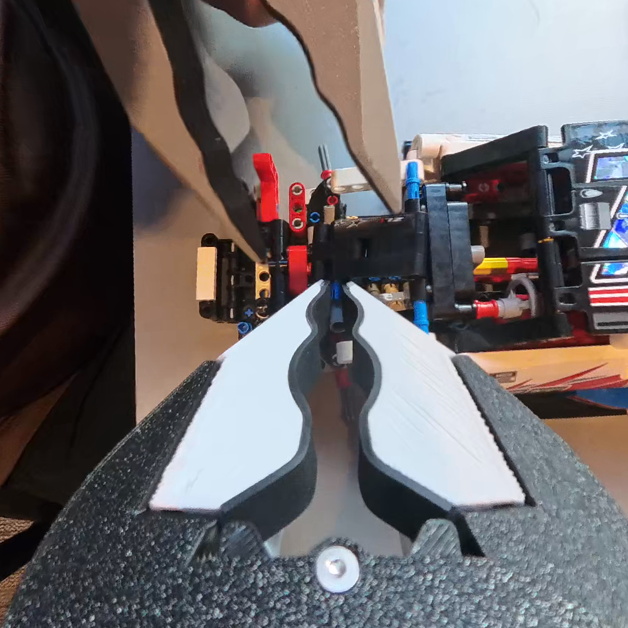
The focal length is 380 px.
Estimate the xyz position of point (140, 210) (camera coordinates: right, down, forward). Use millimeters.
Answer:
(-89, -54, 208)

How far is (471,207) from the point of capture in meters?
0.176

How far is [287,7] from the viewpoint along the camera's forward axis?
0.105 meters

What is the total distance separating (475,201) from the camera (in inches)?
6.91

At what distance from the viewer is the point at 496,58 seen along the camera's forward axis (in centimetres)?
21.0

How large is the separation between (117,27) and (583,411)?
228 mm

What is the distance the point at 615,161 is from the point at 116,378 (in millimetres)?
300

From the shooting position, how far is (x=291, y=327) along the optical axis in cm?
10.9

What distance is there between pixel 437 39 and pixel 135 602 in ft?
0.882

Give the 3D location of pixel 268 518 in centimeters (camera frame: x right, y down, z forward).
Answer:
(-0.8, 3.7, 6.8)

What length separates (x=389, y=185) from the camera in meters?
0.125

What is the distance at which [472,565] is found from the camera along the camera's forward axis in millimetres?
50

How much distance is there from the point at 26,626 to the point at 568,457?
88 mm

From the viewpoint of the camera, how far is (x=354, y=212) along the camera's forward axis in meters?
0.200

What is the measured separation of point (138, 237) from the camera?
20.6 centimetres

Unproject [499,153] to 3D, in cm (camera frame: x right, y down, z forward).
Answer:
(6.8, -5.9, 13.6)
